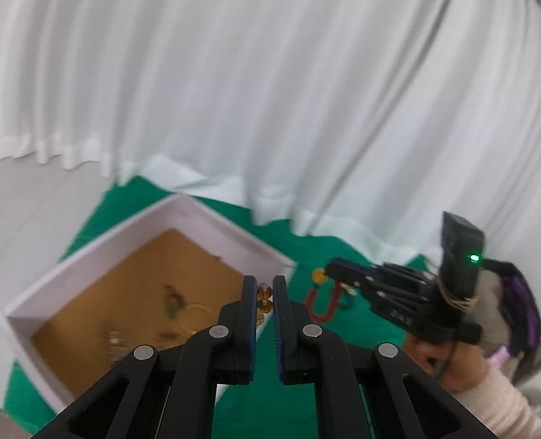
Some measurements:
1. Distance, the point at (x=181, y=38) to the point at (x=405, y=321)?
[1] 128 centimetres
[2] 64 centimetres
[2] 64 centimetres
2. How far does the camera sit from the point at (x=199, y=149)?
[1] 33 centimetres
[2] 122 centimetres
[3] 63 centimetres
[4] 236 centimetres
[3] 63 centimetres
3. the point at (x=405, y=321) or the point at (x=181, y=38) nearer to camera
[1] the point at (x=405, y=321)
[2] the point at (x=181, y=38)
[1] the point at (x=405, y=321)
